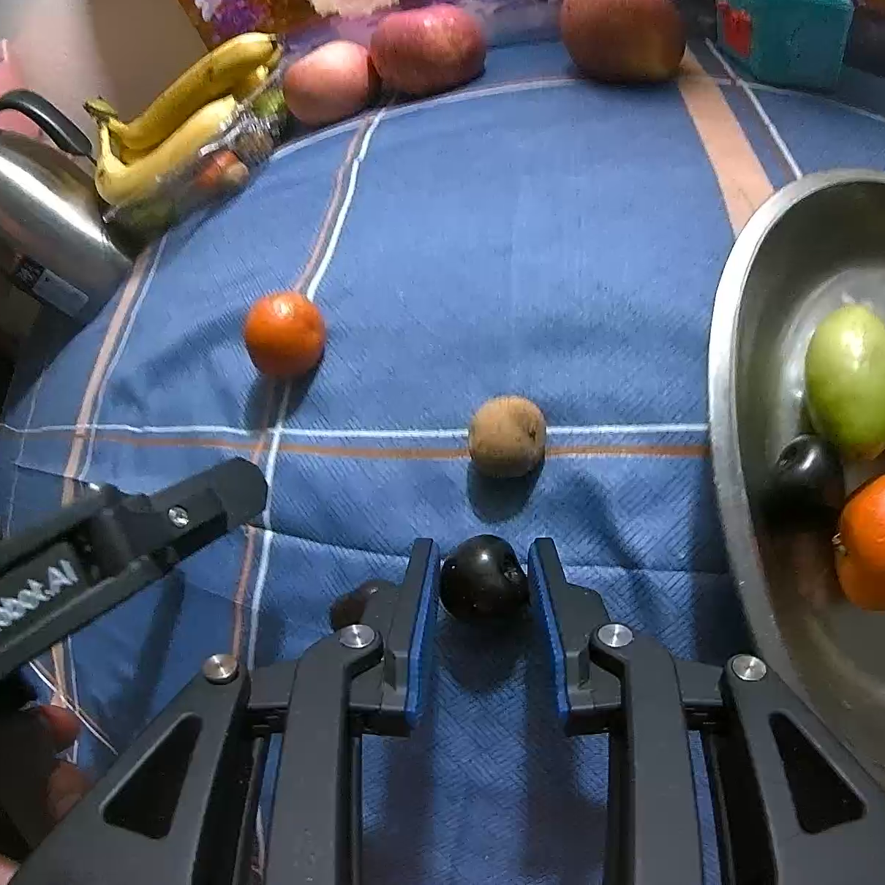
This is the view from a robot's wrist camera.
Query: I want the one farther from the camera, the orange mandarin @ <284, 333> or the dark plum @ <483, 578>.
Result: the orange mandarin
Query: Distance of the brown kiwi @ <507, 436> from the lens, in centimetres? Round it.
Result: 13 cm
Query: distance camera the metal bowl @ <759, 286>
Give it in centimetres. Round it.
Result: 12 cm
